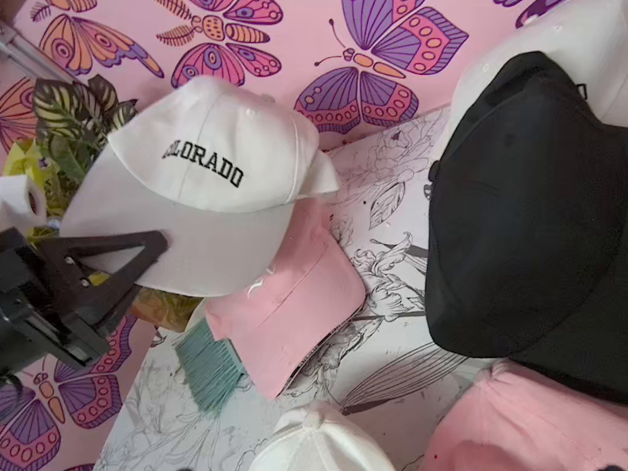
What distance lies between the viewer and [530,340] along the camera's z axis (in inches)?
10.13

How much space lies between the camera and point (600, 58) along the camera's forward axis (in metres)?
0.300

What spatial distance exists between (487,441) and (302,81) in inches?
19.77

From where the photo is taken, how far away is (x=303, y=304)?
0.422m

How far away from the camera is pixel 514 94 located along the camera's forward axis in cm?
28.3

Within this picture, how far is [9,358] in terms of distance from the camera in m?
0.304

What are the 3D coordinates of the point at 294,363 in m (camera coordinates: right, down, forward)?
(-0.016, 0.115, 0.392)

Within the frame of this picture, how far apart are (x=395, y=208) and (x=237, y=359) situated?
251 mm

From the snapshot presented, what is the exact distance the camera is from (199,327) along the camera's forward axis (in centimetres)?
58.4

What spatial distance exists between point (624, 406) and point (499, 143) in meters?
0.169

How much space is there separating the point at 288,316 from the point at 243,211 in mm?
112

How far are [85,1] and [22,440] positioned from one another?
577 millimetres

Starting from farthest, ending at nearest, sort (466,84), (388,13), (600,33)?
(388,13) > (466,84) > (600,33)

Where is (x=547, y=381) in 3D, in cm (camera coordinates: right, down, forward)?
(15.5, 9.0, 23.8)

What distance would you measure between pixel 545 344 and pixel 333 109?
46.3 centimetres

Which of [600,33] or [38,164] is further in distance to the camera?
[38,164]

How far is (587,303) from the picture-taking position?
0.757ft

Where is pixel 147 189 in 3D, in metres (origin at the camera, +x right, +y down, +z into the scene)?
(-0.139, -0.036, 0.391)

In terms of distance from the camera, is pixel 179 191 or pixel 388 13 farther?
pixel 388 13

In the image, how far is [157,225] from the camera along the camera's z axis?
1.224 feet

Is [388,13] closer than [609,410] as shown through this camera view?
No

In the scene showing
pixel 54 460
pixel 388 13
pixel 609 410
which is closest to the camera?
pixel 609 410

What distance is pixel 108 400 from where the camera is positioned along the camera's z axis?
2.407ft
